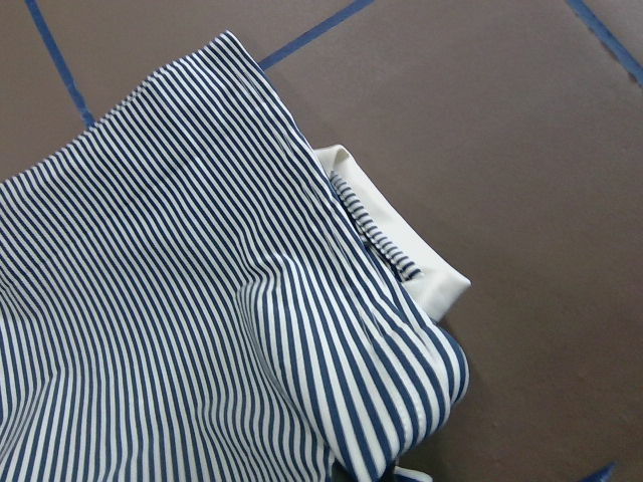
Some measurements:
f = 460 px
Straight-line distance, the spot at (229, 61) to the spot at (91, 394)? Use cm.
28.6 centimetres

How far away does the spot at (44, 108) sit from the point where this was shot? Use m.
0.431 metres

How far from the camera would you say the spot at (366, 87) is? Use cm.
38.2 centimetres

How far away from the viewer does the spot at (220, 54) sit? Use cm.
40.6 centimetres

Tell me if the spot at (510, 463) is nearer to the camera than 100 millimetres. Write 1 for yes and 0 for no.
0

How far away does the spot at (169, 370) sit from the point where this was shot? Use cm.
32.7 centimetres

